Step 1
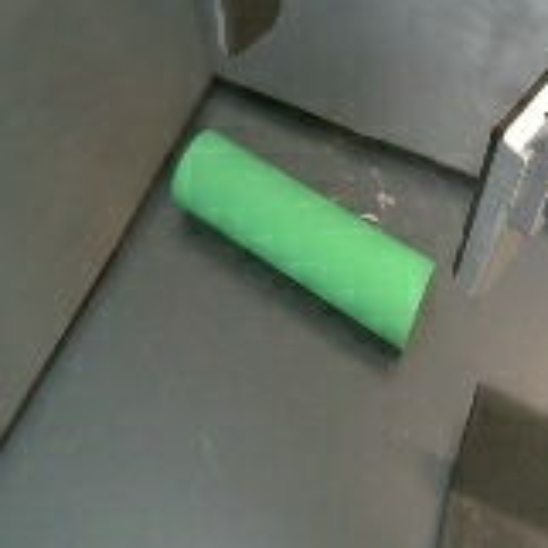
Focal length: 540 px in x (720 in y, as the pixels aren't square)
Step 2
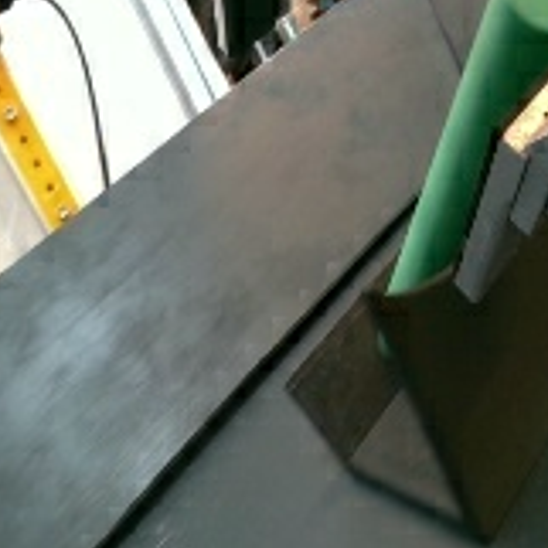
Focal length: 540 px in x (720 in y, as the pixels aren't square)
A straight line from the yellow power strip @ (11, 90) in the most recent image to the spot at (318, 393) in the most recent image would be 40.1 cm long.
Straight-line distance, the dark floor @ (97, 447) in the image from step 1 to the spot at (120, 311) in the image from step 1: 5.8 cm.
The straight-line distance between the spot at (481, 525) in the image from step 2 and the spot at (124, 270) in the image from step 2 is 32.7 cm.
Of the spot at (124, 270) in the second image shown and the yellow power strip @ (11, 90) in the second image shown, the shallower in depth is the spot at (124, 270) in the second image shown.
